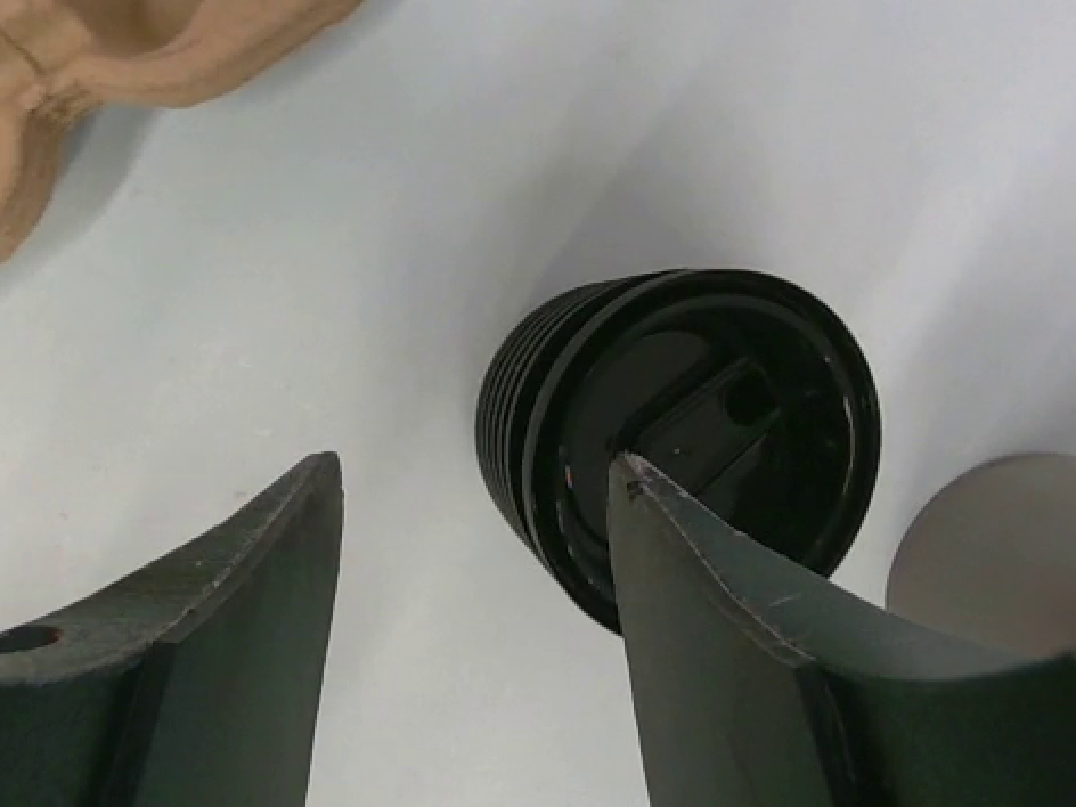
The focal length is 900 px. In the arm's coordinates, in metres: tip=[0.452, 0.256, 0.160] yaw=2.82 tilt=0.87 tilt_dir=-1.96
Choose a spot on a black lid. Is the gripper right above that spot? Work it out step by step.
Black lid: pixel (721, 375)
Going straight down, the gripper lands at: (442, 413)
Offset right in the image: about 0.067 m
Offset up in the image: about 0.014 m
Image right, in the arm's axes = (cos(yaw), sin(yaw)) = (cos(2.82), sin(2.82)) = (-0.949, 0.316)
Image up, in the arm's axes = (-sin(yaw), cos(yaw)) = (-0.316, -0.949)
Move = offset right * image right + offset up * image up = 0.067 * (-0.949, 0.316) + 0.014 * (-0.316, -0.949) = (-0.068, 0.008) m
Target = tip + move = (0.452, 0.256) + (-0.068, 0.008) = (0.384, 0.264) m
Length of the move = sqrt((-0.068)^2 + 0.008^2) = 0.068 m
Lined up (within 0.02 m)? 0.068 >= 0.02, so no
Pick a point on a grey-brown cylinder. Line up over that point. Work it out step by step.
Grey-brown cylinder: pixel (1045, 552)
Going straight down, the gripper lands at: (442, 413)
Offset right in the image: about 0.171 m
Offset up in the image: about -0.039 m
Image right, in the arm's axes = (cos(yaw), sin(yaw)) = (cos(2.82), sin(2.82)) = (-0.949, 0.316)
Image up, in the arm's axes = (-sin(yaw), cos(yaw)) = (-0.316, -0.949)
Move = offset right * image right + offset up * image up = 0.171 * (-0.949, 0.316) + (-0.039) * (-0.316, -0.949) = (-0.150, 0.091) m
Target = tip + move = (0.452, 0.256) + (-0.150, 0.091) = (0.302, 0.347) m
Length of the move = sqrt((-0.150)^2 + 0.091^2) = 0.175 m
Already lined up (within 0.02 m)? 0.175 >= 0.02, so no
